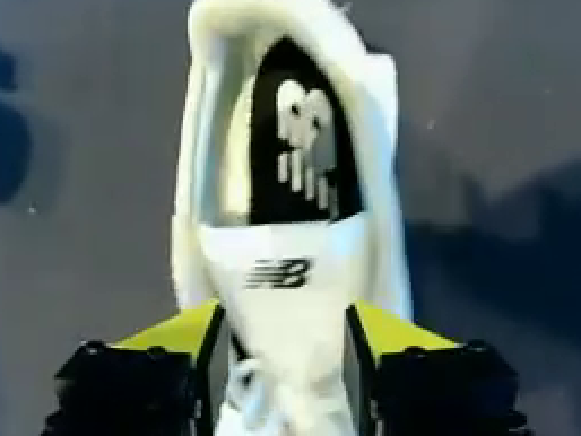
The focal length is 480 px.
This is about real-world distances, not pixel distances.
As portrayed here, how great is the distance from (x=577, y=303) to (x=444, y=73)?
151 mm

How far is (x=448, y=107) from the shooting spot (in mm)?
237

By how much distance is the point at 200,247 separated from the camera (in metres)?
0.166

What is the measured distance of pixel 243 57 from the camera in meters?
0.174

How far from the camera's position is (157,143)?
0.869 ft

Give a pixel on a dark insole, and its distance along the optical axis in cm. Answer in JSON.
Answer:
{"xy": [295, 123], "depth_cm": 21.0}

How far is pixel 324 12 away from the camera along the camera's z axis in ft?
0.454

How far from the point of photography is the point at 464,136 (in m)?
0.237

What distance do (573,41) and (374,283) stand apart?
0.610 feet

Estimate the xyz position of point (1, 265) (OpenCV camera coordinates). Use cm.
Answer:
(-20.0, 4.2, 29.1)

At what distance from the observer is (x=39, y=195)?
281mm

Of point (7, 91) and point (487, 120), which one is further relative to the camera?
point (7, 91)

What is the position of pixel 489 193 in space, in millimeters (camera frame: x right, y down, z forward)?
(104, -10, 237)

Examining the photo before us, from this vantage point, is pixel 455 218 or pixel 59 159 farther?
pixel 59 159

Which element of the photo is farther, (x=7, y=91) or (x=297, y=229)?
(x=7, y=91)

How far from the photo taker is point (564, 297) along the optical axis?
0.233m

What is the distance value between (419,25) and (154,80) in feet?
0.506

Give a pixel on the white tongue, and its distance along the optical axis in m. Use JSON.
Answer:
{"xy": [274, 276], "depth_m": 0.156}

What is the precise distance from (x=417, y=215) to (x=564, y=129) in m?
0.095
